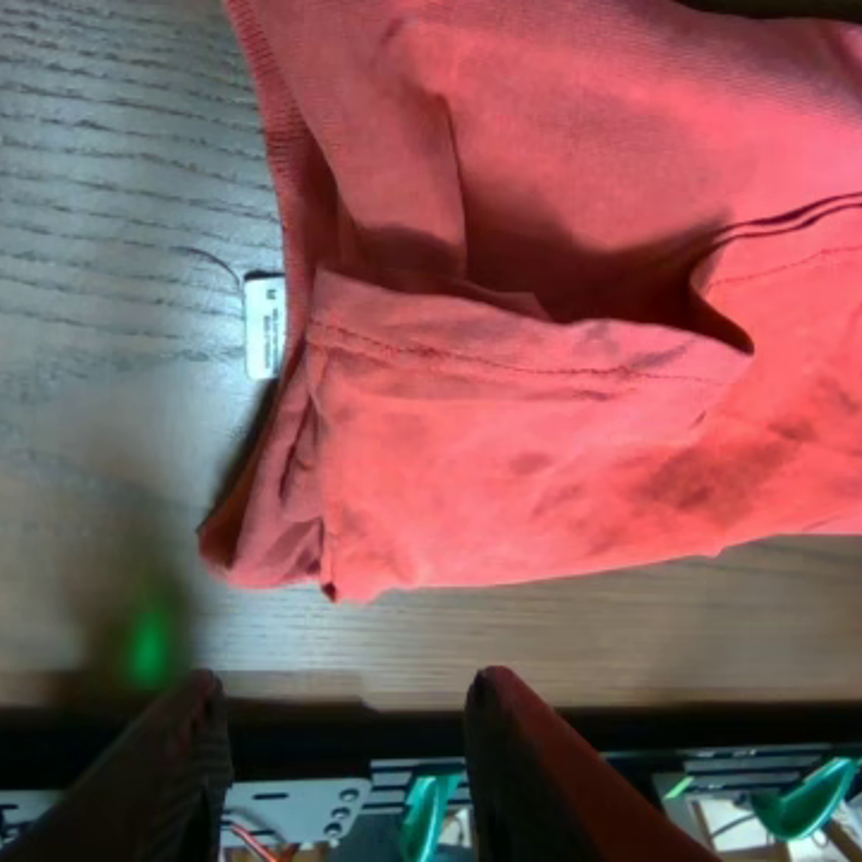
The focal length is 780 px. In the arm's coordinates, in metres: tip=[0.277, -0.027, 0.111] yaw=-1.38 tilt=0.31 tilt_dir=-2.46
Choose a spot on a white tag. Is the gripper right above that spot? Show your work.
White tag: pixel (264, 286)
Where the gripper would land: (272, 237)
Error right in the picture ≈ -0.002 m
Error up in the picture ≈ -0.015 m
Picture right, in the arm's axes = (cos(yaw), sin(yaw)) = (cos(-1.38), sin(-1.38)) = (0.190, -0.982)
Picture up, in the arm's axes = (-sin(yaw), cos(yaw)) = (0.982, 0.190)
Move = error right · picture right + error up · picture up = -0.002 · (0.190, -0.982) + (-0.015) · (0.982, 0.190) = (-0.015, -0.001) m
Goal = tip + move = (0.277, -0.027) + (-0.015, -0.001) = (0.262, -0.028) m
Distance to move = √((-0.015)² + (-0.001)²) = 0.015 m
Lined up (within 0.02 m)? 0.015 < 0.02, so yes
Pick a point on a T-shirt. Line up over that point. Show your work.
T-shirt: pixel (695, 250)
Where the gripper would land: (272, 237)
Error right in the picture ≈ 0.101 m
Error up in the picture ≈ -0.002 m
Picture right, in the arm's axes = (cos(yaw), sin(yaw)) = (cos(-1.38), sin(-1.38)) = (0.190, -0.982)
Picture up, in the arm's axes = (-sin(yaw), cos(yaw)) = (0.982, 0.190)
Move = error right · picture right + error up · picture up = 0.101 · (0.190, -0.982) + (-0.002) · (0.982, 0.190) = (0.017, -0.100) m
Goal = tip + move = (0.277, -0.027) + (0.017, -0.100) = (0.294, -0.127) m
Distance to move = √(0.017² + (-0.100)²) = 0.101 m
Already lined up (within 0.02 m)? 0.101 ≥ 0.02, so no
